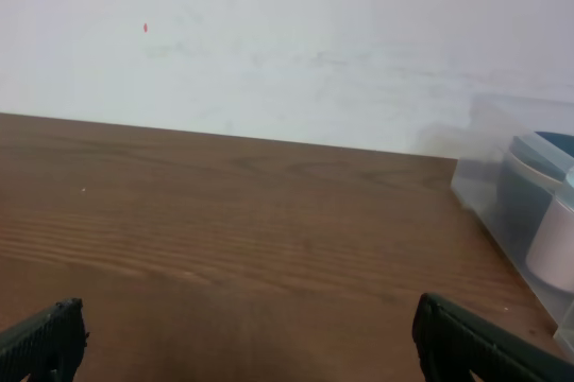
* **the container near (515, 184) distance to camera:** 39 centimeters
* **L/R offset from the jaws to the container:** Right 31 centimeters
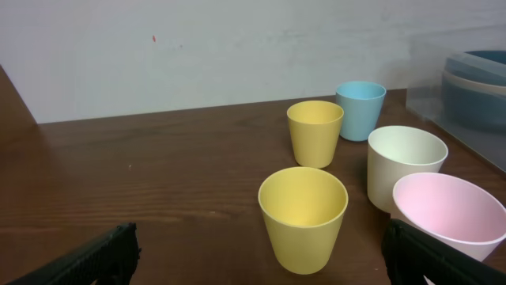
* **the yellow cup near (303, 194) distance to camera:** 27 centimeters
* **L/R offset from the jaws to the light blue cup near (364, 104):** Right 16 centimeters
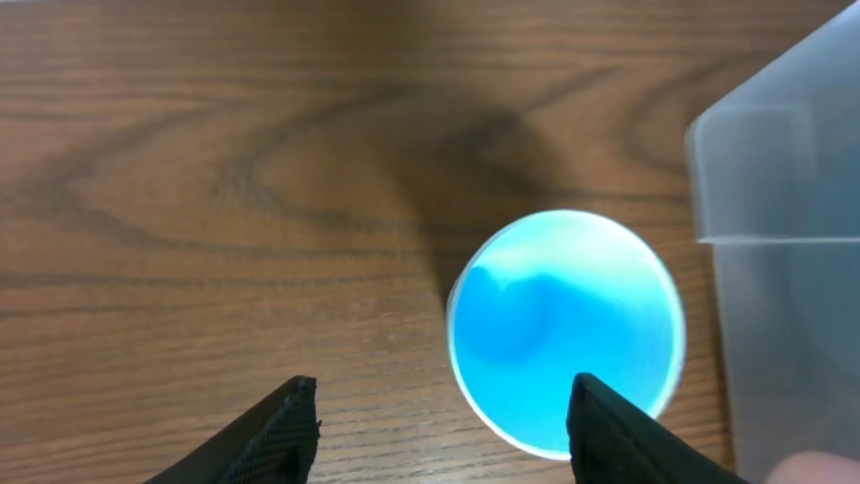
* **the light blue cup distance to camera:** 20 centimeters
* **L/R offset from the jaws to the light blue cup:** Right 6 centimeters
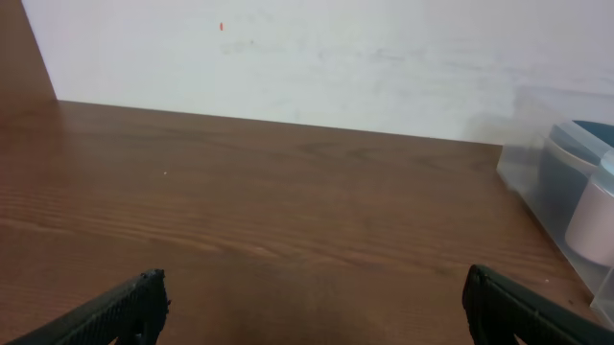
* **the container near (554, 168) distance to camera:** 38 centimeters
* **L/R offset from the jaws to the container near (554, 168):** Right 30 centimeters
